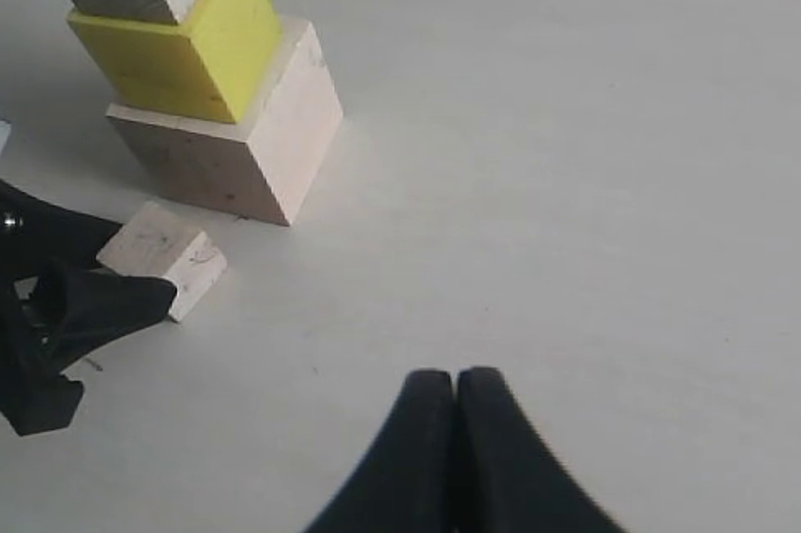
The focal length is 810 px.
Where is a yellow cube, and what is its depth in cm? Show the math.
Location: (199, 68)
Opposite edges: (114, 85), (273, 12)
Size in pixels = √((273 - 114)² + (85 - 12)²) = 175 px
True size ≈ 8.2 cm
Depth = focal length × true size / size in pixels = 810 × 8.2 / 175 = 38.0 cm
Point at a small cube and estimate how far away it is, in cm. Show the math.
Location: (158, 244)
Opposite edges: (124, 226), (206, 290)
Size in pixels = √((206 - 124)² + (290 - 226)²) = 104 px
True size ≈ 5.2 cm
Depth = focal length × true size / size in pixels = 810 × 5.2 / 104 = 40.5 cm
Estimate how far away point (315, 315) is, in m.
0.420
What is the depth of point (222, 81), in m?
0.369
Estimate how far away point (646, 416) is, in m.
0.372
